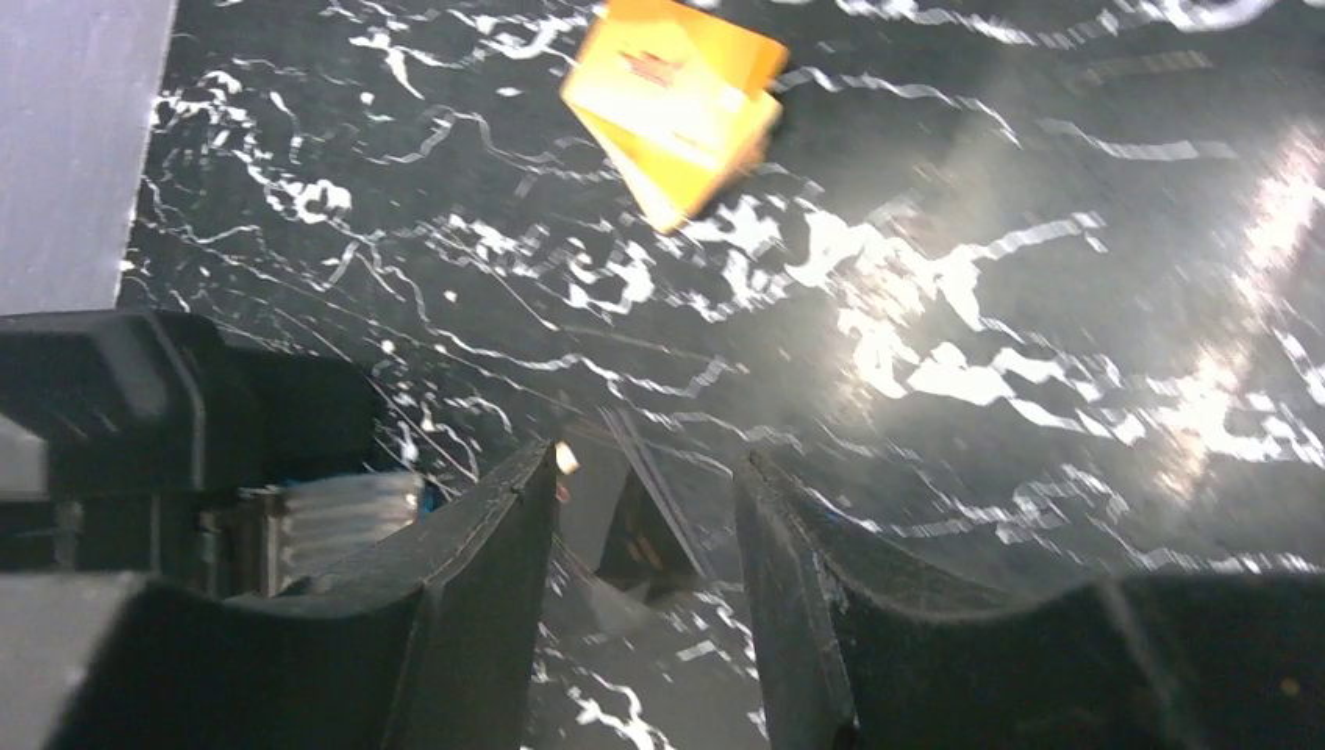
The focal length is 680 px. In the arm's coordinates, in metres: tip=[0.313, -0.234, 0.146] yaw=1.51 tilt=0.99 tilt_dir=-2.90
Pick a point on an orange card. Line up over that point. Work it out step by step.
Orange card: at (675, 103)
Going straight down, the gripper lands at: (777, 440)
Offset right in the image ≈ -0.037 m
Offset up in the image ≈ 0.137 m
Image right, in the arm's axes = (cos(yaw), sin(yaw)) = (cos(1.51), sin(1.51)) = (0.061, 0.998)
Image up, in the arm's axes = (-sin(yaw), cos(yaw)) = (-0.998, 0.061)
Move = offset right × image right + offset up × image up = -0.037 × (0.061, 0.998) + 0.137 × (-0.998, 0.061) = (-0.139, -0.029) m
Goal = tip + move = (0.313, -0.234) + (-0.139, -0.029) = (0.174, -0.263) m
Distance to move = √((-0.139)² + (-0.029)²) = 0.142 m
Already lined up (within 0.02 m)? 0.142 ≥ 0.02, so no
